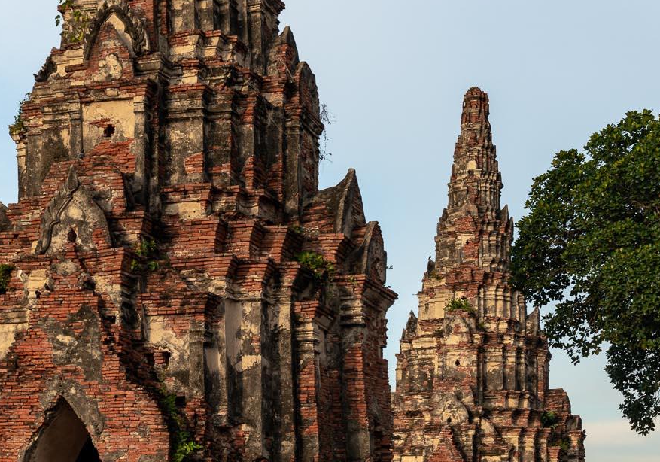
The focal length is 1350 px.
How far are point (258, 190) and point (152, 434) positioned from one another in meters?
4.71

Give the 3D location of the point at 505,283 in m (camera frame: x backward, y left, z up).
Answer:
(-41.31, -5.37, -1.60)

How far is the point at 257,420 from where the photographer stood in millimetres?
19608

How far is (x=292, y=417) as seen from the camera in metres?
20.1

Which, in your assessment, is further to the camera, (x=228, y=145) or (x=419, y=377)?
(x=419, y=377)

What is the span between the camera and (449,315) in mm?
40622

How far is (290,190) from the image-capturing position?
72.9 feet

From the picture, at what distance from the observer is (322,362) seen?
68.4 feet

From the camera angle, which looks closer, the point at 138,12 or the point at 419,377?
the point at 138,12

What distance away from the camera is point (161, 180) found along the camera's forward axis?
21105mm

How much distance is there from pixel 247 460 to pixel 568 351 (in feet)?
33.6

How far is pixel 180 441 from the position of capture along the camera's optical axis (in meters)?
18.0

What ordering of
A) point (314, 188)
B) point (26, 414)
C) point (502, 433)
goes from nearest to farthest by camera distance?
1. point (26, 414)
2. point (314, 188)
3. point (502, 433)

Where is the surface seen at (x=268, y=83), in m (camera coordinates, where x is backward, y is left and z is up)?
(-22.23, 1.01, 2.41)

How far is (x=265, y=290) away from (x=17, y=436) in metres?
4.17

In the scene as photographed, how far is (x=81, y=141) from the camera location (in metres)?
21.3

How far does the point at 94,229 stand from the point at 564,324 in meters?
11.5

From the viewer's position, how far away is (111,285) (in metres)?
19.4

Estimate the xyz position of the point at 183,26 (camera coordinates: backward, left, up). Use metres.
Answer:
(-22.23, 2.39, 3.33)

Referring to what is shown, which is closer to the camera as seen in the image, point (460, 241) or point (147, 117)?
point (147, 117)

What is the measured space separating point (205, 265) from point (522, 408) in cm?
2149

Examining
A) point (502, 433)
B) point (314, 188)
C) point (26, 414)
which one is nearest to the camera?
point (26, 414)

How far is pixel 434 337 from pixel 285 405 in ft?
70.0
